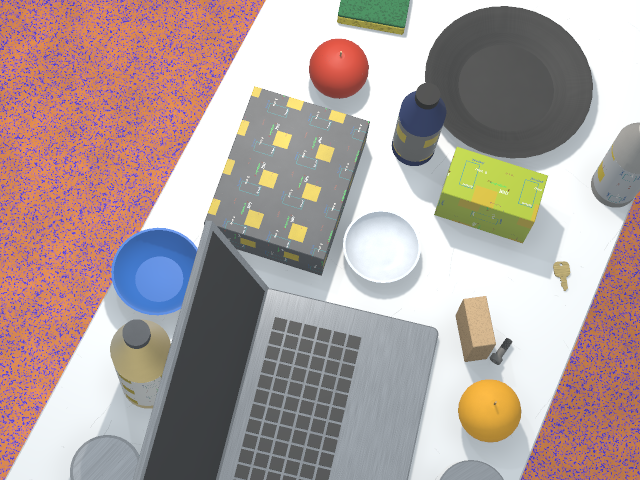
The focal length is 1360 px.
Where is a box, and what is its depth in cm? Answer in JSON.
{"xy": [491, 195], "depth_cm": 170.1}
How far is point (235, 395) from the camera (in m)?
1.65
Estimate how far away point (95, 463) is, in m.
1.61
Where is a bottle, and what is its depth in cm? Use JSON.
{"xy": [419, 125], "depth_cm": 168.8}
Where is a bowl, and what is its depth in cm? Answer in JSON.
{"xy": [381, 246], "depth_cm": 175.1}
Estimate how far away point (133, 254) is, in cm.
171.8
